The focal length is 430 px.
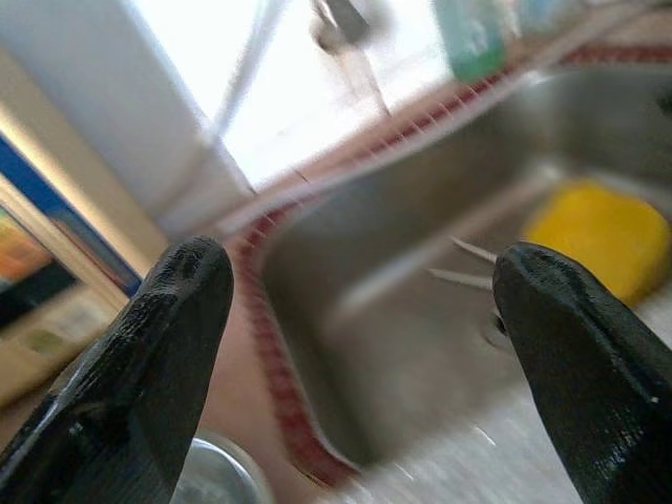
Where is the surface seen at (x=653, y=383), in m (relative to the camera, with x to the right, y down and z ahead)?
(0.044, 0.018, 0.059)

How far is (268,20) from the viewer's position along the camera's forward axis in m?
0.443

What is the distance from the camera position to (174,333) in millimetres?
68

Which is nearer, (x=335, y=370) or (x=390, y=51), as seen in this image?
(x=335, y=370)

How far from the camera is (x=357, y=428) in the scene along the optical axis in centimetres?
35.9

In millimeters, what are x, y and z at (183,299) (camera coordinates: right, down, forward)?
(-27, 8, 72)

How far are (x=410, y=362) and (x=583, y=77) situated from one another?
1.158 ft

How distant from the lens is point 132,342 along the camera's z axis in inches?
2.48

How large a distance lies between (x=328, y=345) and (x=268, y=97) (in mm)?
285

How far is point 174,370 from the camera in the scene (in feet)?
0.226

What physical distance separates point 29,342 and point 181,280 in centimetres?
32.1

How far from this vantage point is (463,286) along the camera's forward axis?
469 mm

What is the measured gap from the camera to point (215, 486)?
0.196 meters

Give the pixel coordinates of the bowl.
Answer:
(592, 236)

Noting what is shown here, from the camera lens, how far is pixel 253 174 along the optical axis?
50.3 cm

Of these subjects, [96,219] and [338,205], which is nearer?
[96,219]

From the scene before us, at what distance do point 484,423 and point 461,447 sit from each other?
1.2 centimetres

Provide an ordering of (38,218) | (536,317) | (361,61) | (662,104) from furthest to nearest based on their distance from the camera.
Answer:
1. (361,61)
2. (662,104)
3. (38,218)
4. (536,317)
